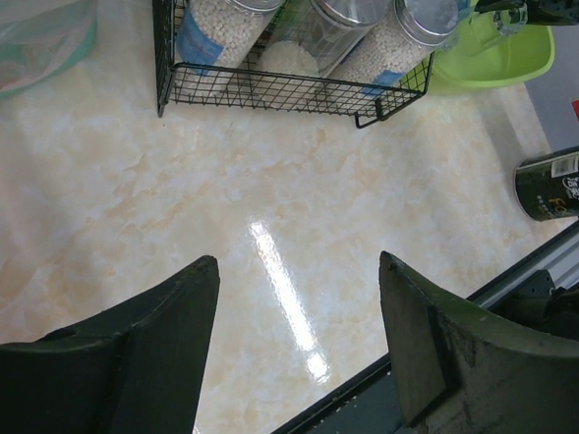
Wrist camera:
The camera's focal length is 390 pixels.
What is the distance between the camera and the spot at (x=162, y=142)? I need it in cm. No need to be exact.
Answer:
40
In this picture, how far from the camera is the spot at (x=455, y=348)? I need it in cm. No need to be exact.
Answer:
7
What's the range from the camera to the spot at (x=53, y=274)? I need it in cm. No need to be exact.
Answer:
34
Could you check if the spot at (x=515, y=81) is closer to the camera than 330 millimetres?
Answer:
No.
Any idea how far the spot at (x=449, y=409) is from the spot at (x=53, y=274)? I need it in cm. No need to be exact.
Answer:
36
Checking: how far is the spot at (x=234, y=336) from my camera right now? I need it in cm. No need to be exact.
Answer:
40
